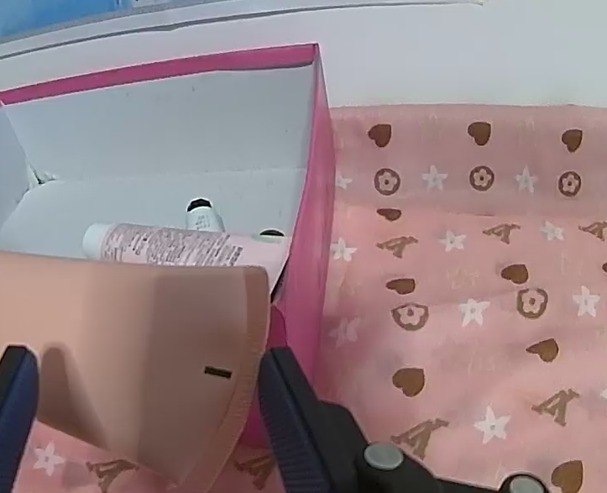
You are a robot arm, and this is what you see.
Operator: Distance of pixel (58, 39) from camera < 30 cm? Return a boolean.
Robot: false
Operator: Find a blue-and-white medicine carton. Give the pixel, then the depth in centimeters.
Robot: not found
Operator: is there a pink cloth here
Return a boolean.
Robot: true
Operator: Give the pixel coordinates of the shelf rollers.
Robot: shelf rollers not visible
